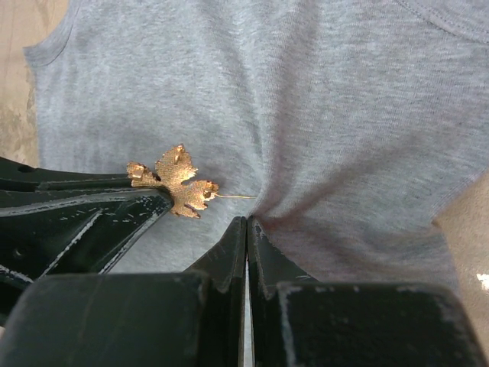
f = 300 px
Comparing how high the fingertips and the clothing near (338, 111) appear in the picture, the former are lower.
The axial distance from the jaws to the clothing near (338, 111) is 4.0 centimeters.
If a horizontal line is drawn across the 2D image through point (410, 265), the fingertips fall above it.
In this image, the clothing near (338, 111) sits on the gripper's right.
